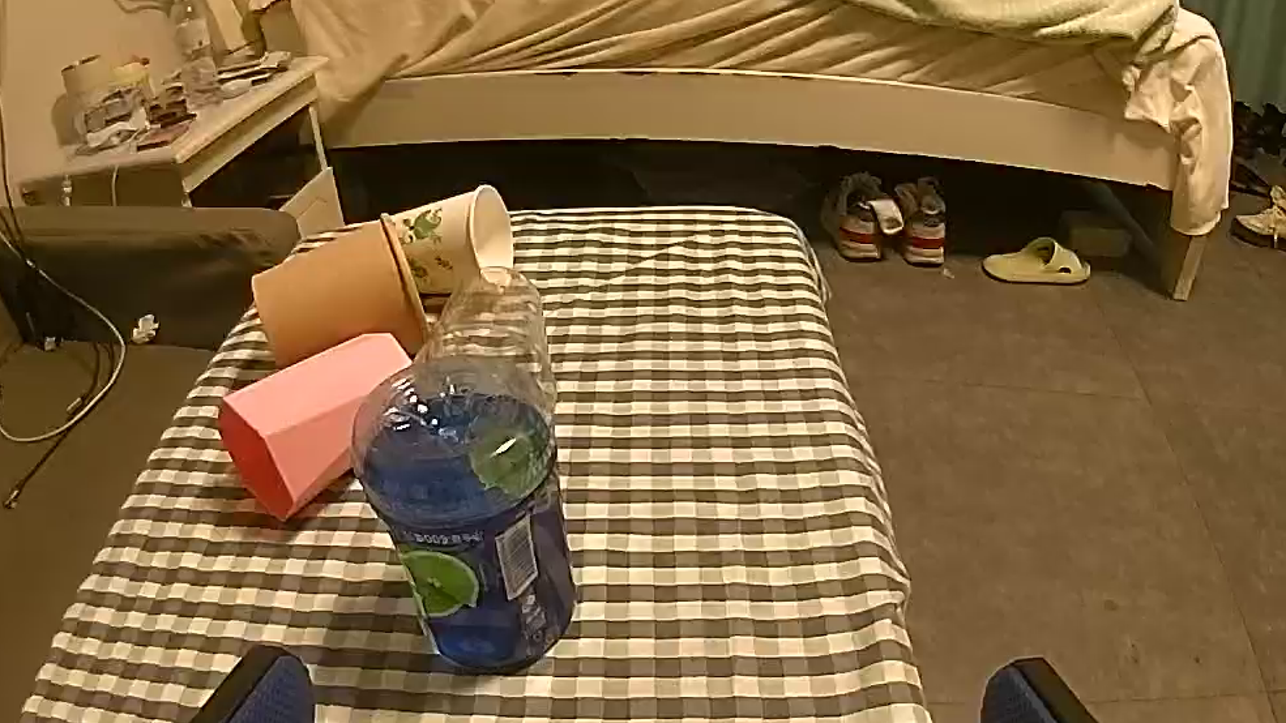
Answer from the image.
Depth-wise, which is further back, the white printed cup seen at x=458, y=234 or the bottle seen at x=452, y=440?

the white printed cup

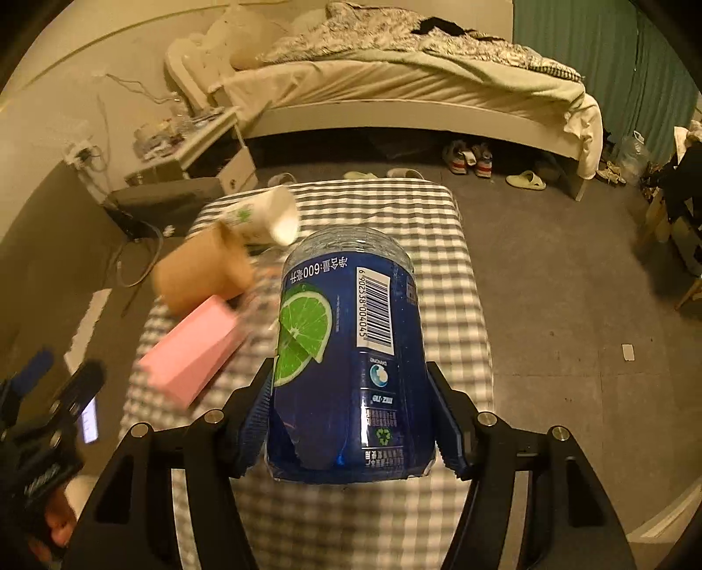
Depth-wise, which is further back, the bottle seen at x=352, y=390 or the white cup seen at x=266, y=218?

the white cup

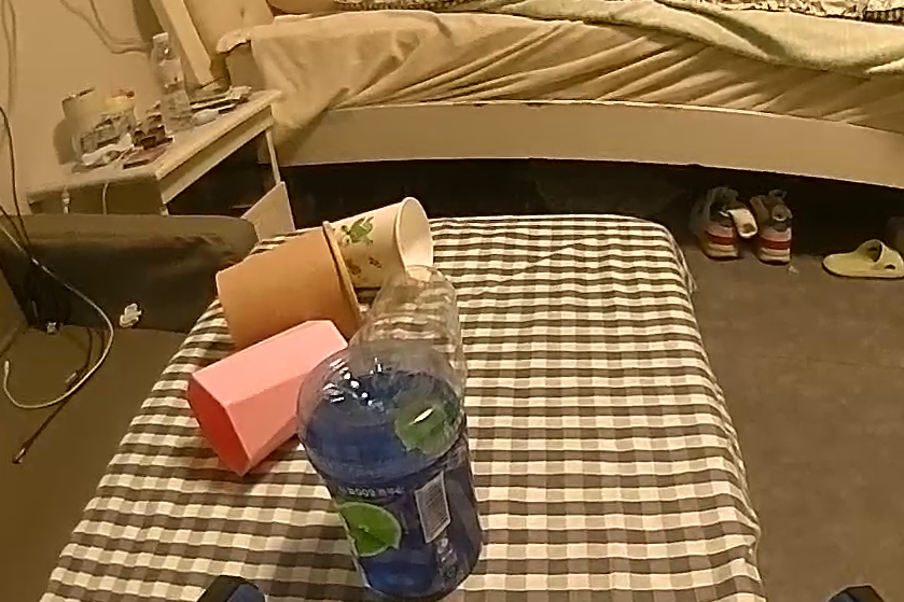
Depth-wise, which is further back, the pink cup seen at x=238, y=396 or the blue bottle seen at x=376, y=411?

the pink cup

